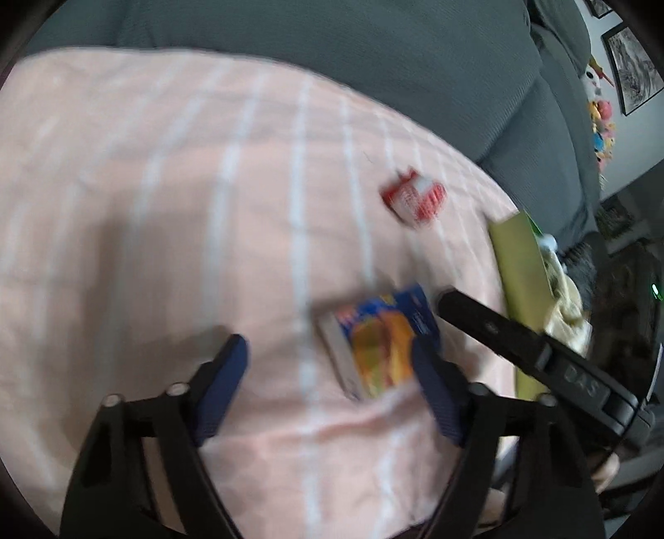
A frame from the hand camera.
- Between point (259, 446) and point (460, 343), how much farther out is the latter? (in inches) Return JSON.
- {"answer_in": 3.9}
- Can you tell how far point (226, 170) is from the camera? (in inches) Return JSON.
- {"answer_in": 6.4}
- Find the depth of point (262, 265). (in inches) Return JSON.
- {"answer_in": 5.8}
- How far apart are point (226, 170) and point (460, 343) in real space, point to point? (in inches) Return JSON.
- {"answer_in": 9.4}
- what depth is point (290, 346) at
(in inches) Return JSON.
- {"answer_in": 5.3}
- Report the depth difference of point (484, 174) with respect to point (140, 293). (in inches) Return JSON.
- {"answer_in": 12.3}
